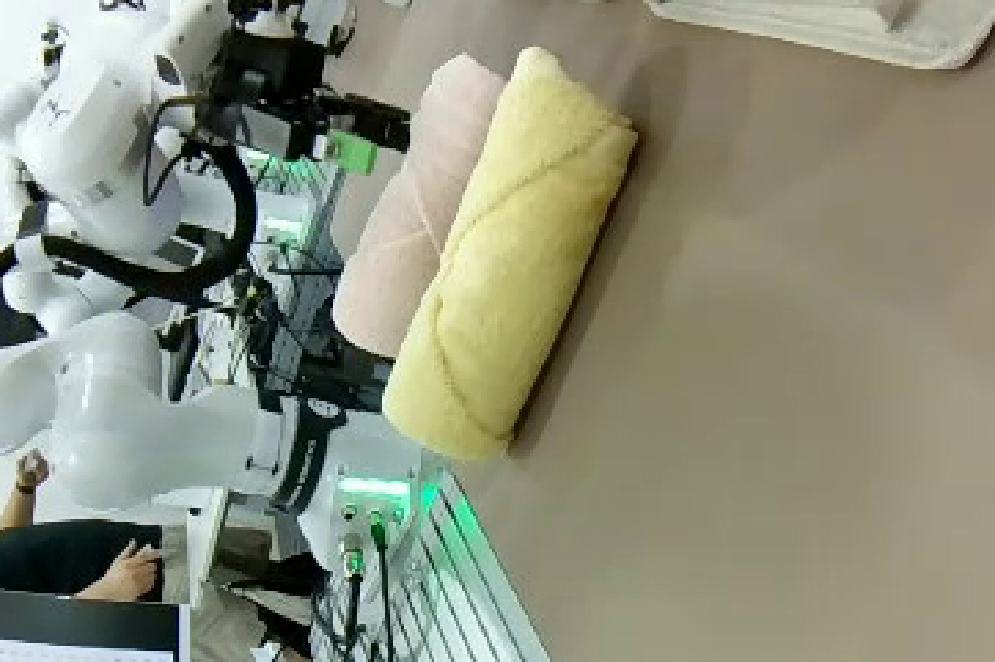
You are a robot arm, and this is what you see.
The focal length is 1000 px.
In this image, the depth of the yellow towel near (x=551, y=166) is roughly 501mm.
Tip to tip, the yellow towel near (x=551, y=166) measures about 218mm.
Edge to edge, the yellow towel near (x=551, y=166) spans 72mm.
